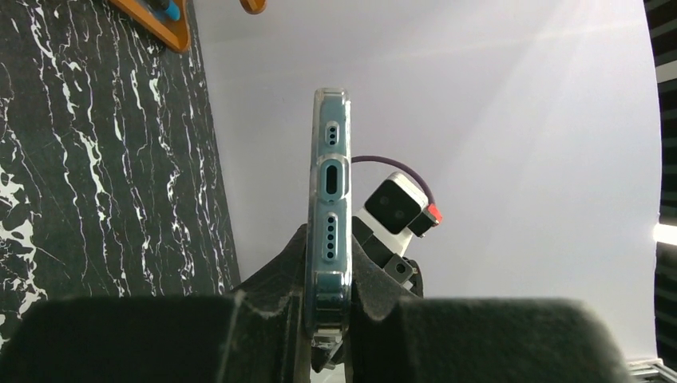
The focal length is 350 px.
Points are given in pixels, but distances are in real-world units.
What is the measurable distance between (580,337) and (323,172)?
0.077 metres

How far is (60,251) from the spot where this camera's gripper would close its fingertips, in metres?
0.272

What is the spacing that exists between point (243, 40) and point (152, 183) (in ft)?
1.506

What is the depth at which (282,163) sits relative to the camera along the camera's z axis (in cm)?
78.3

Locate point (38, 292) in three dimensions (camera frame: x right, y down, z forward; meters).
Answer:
(-0.229, 0.076, 0.266)

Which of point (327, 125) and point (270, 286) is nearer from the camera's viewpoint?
point (270, 286)

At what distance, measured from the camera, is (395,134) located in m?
0.774

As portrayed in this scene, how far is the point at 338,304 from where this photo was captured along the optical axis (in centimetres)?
8.7

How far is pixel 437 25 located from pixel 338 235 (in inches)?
31.46

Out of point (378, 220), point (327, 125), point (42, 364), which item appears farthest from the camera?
point (378, 220)

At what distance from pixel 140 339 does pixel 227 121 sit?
0.797 meters

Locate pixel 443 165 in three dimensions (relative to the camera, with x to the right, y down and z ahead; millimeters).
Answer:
(249, -66, 773)

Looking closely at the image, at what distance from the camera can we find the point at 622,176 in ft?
2.486

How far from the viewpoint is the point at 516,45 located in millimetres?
750

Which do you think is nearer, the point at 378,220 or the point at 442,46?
the point at 378,220

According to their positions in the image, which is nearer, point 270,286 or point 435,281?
point 270,286

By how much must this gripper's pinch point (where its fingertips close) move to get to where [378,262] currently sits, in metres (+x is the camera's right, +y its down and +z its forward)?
(0.041, 0.039, 0.139)

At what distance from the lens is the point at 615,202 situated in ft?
2.503

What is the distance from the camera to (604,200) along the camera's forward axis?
0.763 meters

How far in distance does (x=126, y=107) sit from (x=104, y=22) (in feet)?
0.326

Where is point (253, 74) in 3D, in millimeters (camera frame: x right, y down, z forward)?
(-177, -270, 773)

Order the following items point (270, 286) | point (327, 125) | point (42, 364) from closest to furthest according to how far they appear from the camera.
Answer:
point (42, 364) → point (270, 286) → point (327, 125)

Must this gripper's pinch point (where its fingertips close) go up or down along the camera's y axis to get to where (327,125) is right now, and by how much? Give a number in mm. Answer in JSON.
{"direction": "up", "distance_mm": 39}

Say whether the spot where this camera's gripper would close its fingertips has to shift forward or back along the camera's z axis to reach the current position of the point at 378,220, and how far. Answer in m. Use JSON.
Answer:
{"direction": "forward", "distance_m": 0.162}

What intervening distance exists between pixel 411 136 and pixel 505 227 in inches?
11.68

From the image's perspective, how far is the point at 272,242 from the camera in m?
0.794

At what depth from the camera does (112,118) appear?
393 millimetres
